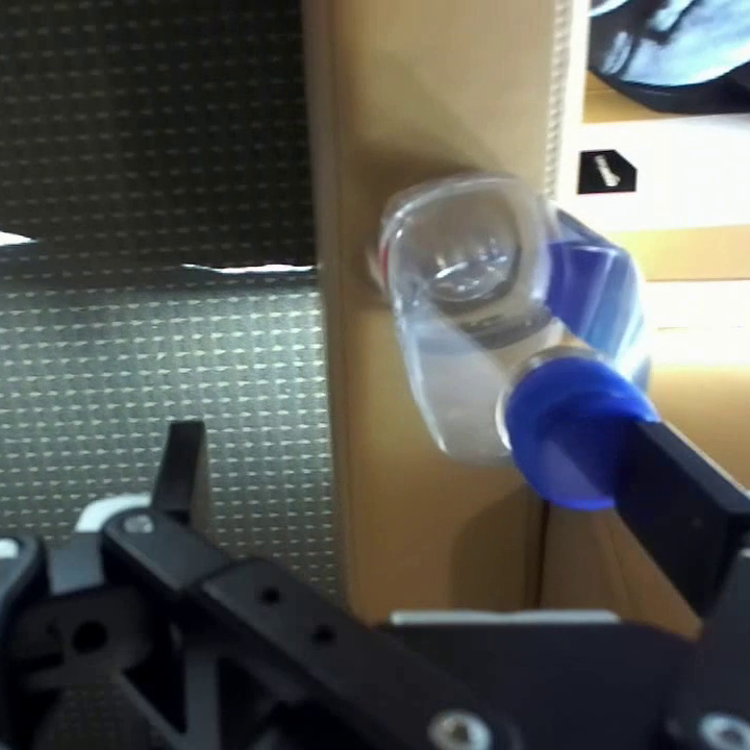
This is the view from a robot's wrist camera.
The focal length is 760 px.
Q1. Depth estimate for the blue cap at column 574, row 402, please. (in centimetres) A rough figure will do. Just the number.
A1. 16

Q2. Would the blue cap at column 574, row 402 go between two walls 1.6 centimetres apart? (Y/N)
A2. N

